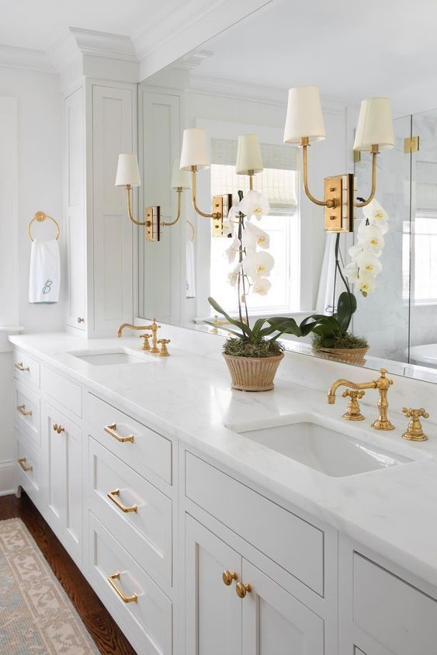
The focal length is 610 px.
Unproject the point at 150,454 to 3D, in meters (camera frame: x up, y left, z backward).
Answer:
(-0.36, 0.19, -1.74)

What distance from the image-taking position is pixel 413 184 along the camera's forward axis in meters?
1.63

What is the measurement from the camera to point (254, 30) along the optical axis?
2.26 meters

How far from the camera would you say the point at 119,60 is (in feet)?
10.4

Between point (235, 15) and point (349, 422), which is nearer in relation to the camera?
point (349, 422)

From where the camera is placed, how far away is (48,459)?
9.21ft

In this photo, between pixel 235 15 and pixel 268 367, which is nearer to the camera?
pixel 268 367

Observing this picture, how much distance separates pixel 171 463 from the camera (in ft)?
5.32

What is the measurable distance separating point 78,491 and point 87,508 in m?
0.13

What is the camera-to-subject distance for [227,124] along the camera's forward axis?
2.44m

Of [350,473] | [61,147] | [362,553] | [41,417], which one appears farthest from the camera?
[61,147]

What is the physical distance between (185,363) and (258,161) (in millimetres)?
879

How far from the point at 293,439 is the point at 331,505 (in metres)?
0.62

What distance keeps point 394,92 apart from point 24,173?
93.5 inches

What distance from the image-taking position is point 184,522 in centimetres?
156

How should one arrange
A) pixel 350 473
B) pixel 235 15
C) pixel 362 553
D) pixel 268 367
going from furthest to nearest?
pixel 235 15, pixel 268 367, pixel 350 473, pixel 362 553

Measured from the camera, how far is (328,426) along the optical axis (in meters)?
1.61

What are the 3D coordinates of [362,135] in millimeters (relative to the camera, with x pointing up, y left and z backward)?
(541, -406, -1718)

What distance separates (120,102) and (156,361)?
1.49 meters

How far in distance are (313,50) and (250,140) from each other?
0.41 m

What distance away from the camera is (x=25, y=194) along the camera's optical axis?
3420 mm

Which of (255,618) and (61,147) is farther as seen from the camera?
(61,147)

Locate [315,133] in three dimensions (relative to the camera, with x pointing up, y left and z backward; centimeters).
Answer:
(57, -28, -179)
